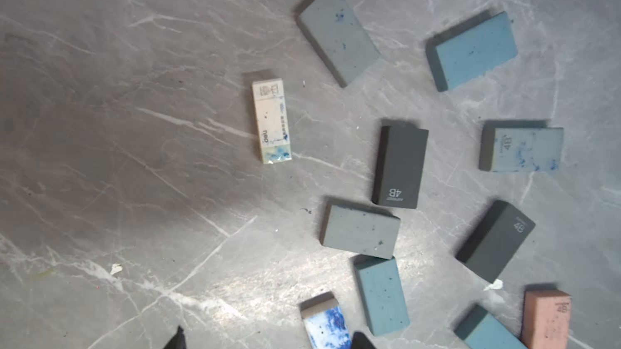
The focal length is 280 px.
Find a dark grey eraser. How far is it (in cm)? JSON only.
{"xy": [402, 139], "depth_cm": 16.3}
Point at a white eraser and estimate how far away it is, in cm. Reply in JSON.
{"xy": [269, 93], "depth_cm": 15.2}
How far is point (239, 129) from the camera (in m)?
0.165
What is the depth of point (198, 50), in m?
0.158
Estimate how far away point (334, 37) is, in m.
0.152
